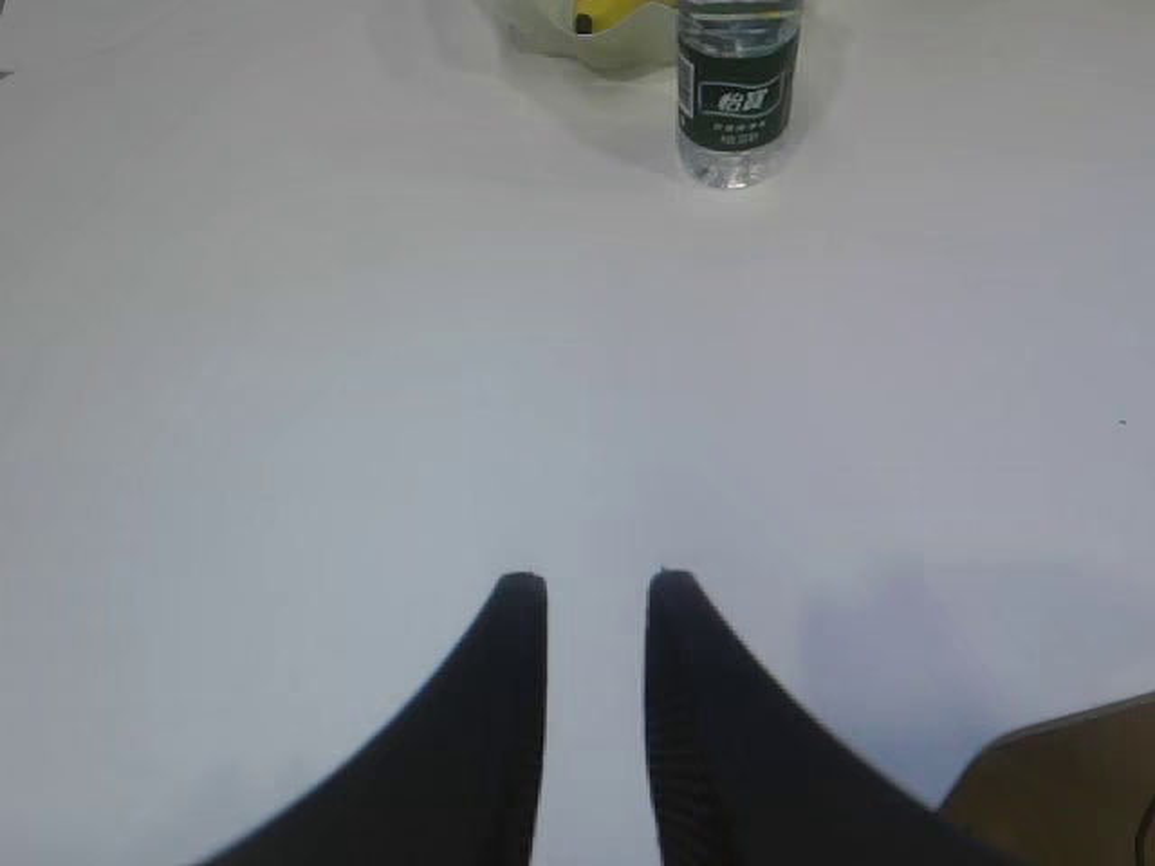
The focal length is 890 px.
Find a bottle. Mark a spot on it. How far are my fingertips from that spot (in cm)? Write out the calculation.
Where the fingertips would meet: at (595, 637), depth ~ 12.0 cm
Bottle: at (735, 44), depth ~ 40.6 cm
Ahead = object depth - fingertip depth = 40.6 - 12.0 = 28.6 cm
Right of the fingertips ~ 6.9 cm
Down from the fingertips ~ -19.5 cm
Distance = sqrt(ahead**2 + right**2 + down**2) = sqrt(28.6**2 + 6.9**2 + (-19.5)**2) = 35.3 cm
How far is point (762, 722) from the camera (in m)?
0.082
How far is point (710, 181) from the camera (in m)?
0.478
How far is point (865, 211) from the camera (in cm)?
46.0
